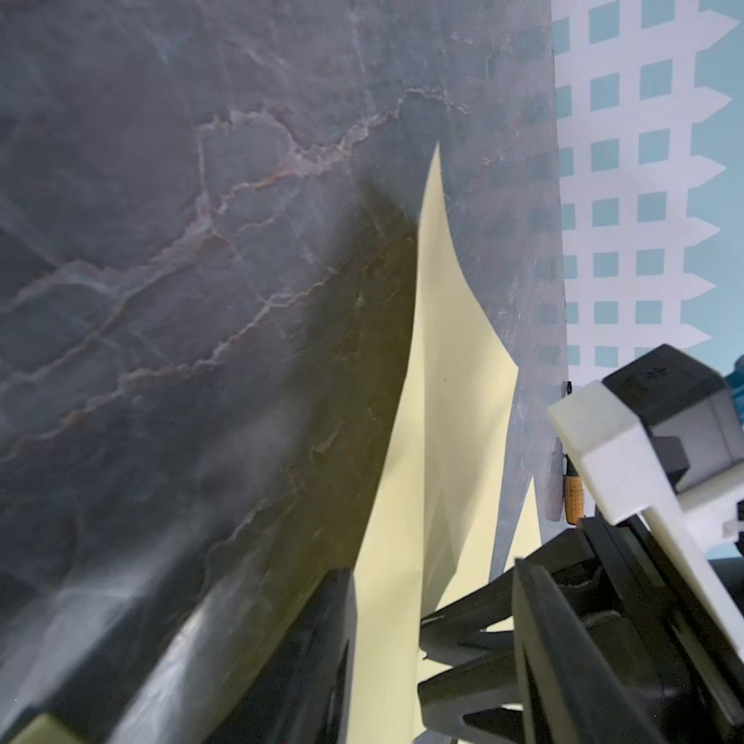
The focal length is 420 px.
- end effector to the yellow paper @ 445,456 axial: 95 mm
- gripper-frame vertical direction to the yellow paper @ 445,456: down
